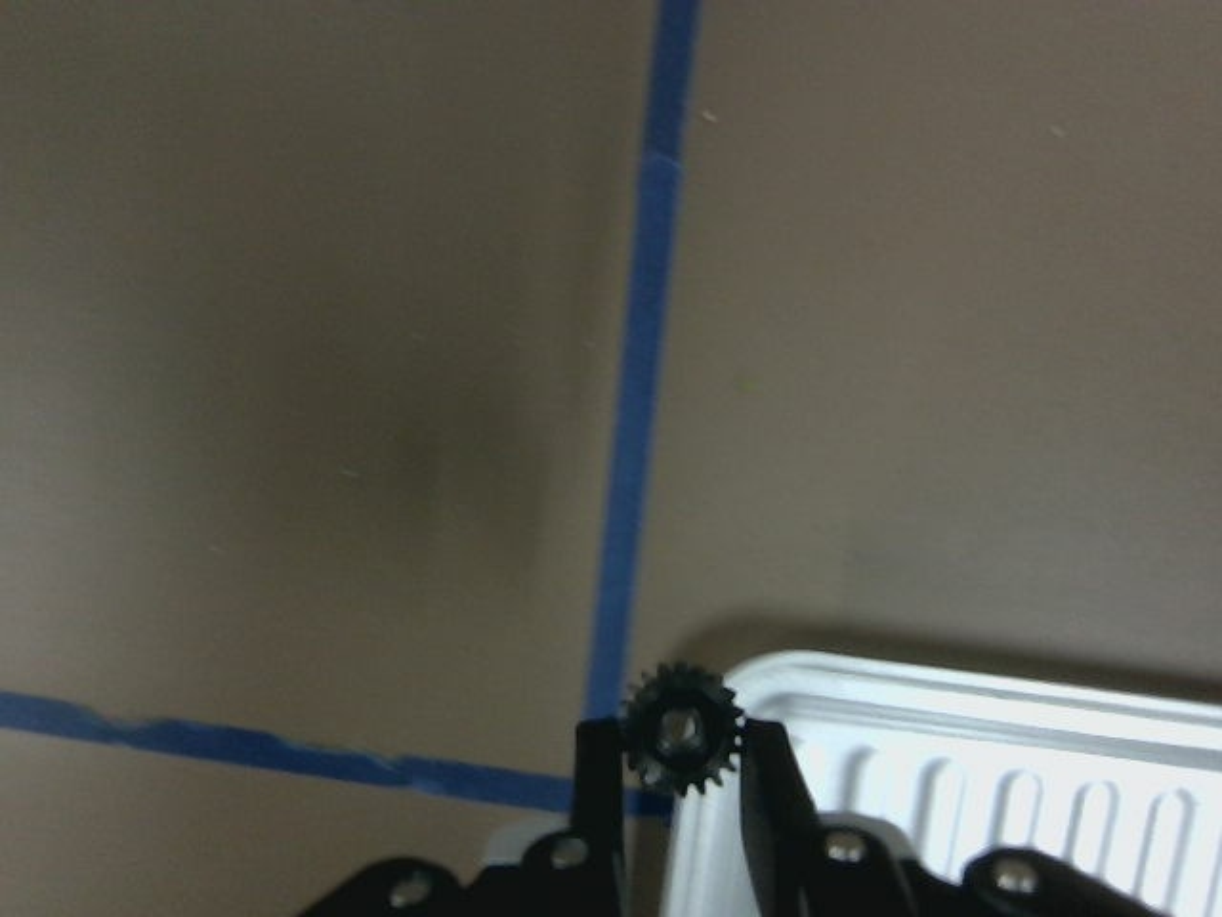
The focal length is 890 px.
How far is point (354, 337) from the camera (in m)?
0.222
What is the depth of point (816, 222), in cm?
21.9
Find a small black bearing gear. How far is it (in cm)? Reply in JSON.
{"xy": [680, 717], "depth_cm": 15.0}
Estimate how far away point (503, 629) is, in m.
0.229
